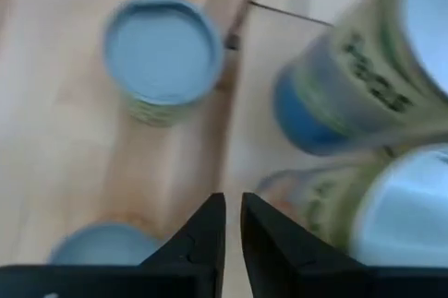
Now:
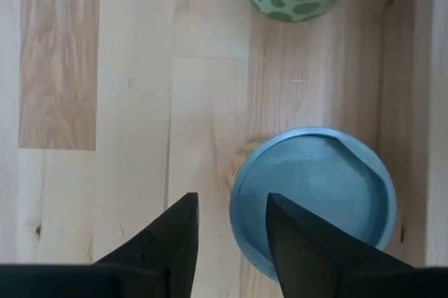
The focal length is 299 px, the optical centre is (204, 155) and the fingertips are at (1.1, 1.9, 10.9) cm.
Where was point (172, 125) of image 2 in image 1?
[33, 195]
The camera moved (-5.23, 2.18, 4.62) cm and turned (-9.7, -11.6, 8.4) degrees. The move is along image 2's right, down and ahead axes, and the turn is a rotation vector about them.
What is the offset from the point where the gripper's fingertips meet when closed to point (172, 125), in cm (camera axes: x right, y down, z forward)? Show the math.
Same point in image 1: (33, 195)
Lens distortion: small
Corrected for the turn = (33, 195) rotated by (9.7, 11.6, -8.4) degrees = (111, 161)
Disparity in x = 111 - 172 = -61 px
Pixels from centre = 111 - 204 = -93 px
Depth = (focal length * move right - pixels from centre * move ahead) / disparity = (299 * (-5.23) - (-93) * 4.62) / (-61) = (-1563.77 - (-429.66)) / (-61) = -1134.11 / (-61) = 18.6 cm
Right of the camera = (x - centre x) * depth / focal length = (172 - 204) * 18.6 / 299 = -2.0 cm
Down from the camera = (y - centre y) * depth / focal length = (125 - 155) * 18.6 / 299 = -1.9 cm
Offset = (right, down, depth) - fingertips = (-2.0, -1.9, 18.6) - (1.1, 1.9, 10.9) = (-3.1, -3.8, 7.7) cm
Would closing now pinch that exact spot? no
